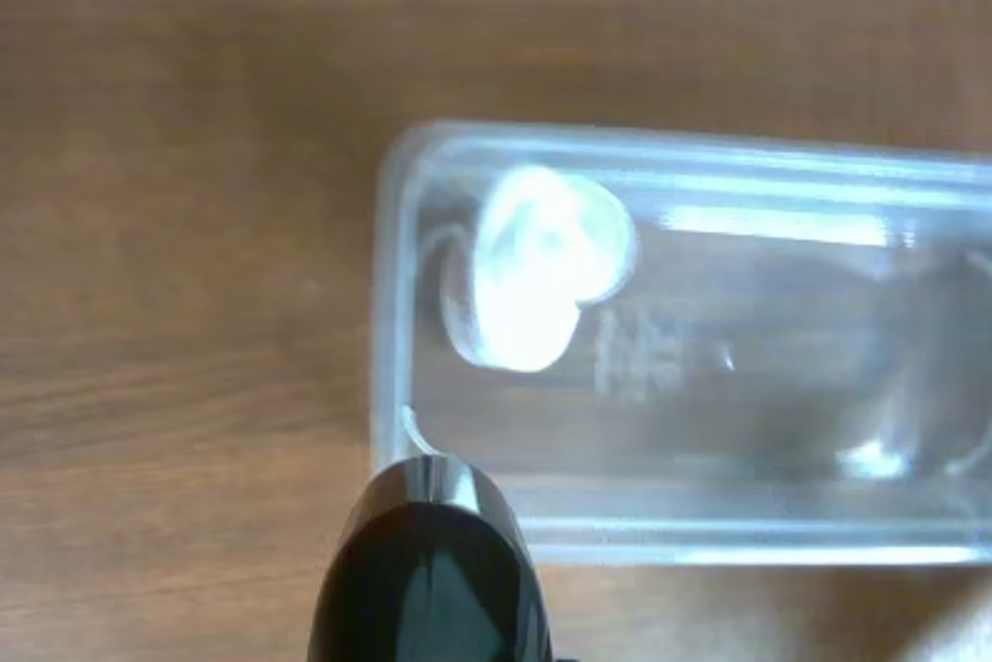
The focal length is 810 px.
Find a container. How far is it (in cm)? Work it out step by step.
Pixel: (775, 353)
Endpoints: (799, 562), (813, 148)
Size in the image = √((813 − 799)² + (562 − 148)²) = 414 px
Real size ≈ 18.9 cm
Depth = focal length × real size / size in the image = 810 × 18.9 / 414 = 37.0 cm
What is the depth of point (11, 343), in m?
0.322
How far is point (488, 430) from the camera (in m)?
0.352
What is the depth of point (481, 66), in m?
0.336
